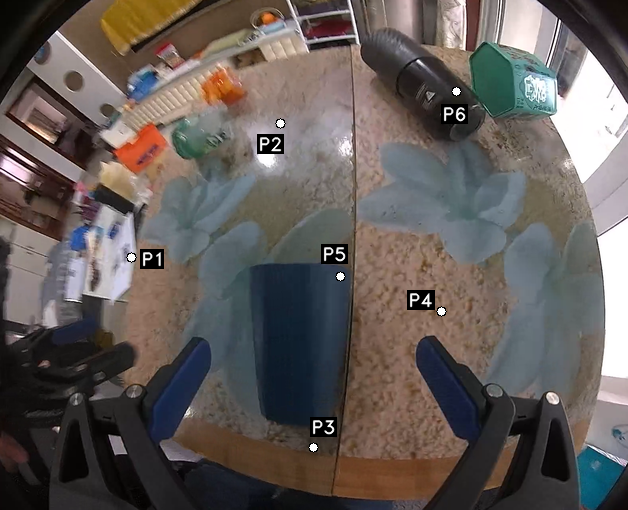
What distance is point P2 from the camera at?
I'd say 29.2 cm.
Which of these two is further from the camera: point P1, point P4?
Point P1 is deeper.
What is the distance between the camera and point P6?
Looks like 17.0 cm.
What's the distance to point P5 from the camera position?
16.0 cm or so.
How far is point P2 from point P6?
Roughly 22.0 cm in a straight line.
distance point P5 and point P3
Best guess: 16.5 cm.
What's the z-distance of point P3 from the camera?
Depth: 17.5 cm.
